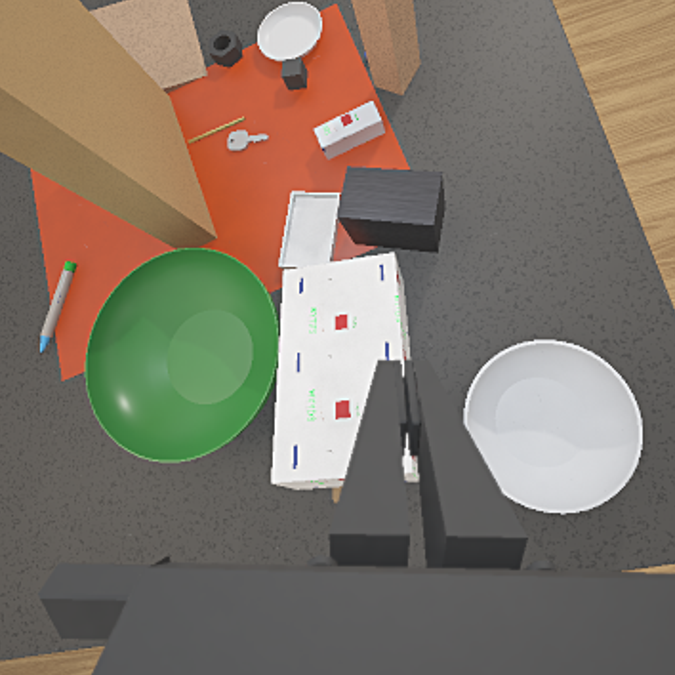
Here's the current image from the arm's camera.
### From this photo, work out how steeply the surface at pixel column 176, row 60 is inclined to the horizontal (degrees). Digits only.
9

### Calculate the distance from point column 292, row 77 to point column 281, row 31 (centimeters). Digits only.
8.1

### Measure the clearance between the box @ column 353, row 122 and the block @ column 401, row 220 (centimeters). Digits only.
5.8

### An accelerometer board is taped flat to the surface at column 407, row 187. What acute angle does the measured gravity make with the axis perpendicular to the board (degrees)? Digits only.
0

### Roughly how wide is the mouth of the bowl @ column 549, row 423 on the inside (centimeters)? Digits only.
11.6

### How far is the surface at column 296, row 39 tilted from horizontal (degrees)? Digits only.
1

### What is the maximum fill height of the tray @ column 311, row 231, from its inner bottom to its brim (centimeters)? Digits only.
0.8

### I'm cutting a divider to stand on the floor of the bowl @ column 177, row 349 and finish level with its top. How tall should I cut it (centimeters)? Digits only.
4.8

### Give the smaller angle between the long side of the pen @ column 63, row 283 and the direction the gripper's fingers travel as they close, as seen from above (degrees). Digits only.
79

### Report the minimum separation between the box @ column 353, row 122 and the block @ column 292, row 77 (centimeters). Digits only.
6.8

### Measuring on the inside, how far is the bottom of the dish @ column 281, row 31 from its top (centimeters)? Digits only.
0.9

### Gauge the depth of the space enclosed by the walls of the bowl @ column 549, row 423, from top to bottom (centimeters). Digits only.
3.8

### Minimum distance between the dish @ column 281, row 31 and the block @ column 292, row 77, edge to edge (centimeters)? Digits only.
0.7

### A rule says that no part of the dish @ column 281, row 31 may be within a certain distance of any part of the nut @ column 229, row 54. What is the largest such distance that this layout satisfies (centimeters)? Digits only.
2.4

